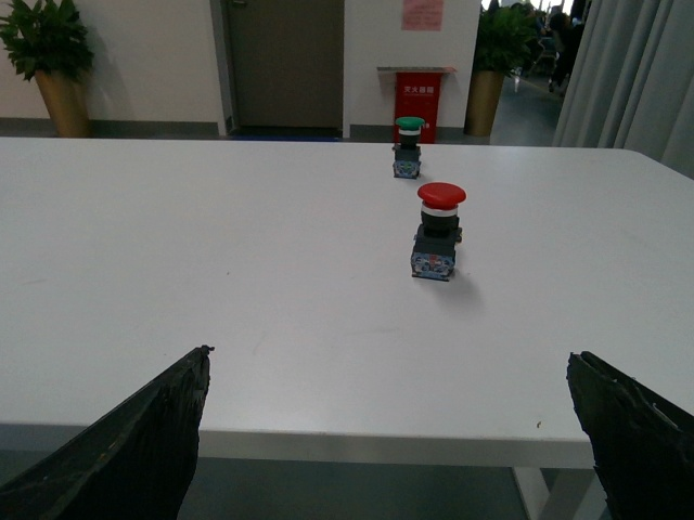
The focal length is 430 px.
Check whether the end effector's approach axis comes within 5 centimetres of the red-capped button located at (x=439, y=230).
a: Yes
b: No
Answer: b: No
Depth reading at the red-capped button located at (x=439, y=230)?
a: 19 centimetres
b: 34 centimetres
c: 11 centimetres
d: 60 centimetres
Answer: b: 34 centimetres
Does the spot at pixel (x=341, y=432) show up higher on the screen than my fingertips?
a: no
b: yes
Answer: a: no
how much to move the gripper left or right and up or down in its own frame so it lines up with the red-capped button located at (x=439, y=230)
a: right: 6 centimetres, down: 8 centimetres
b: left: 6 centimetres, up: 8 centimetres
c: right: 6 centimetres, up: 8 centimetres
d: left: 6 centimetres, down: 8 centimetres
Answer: a: right: 6 centimetres, down: 8 centimetres
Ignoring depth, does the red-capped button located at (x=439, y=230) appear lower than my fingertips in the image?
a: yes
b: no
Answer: b: no
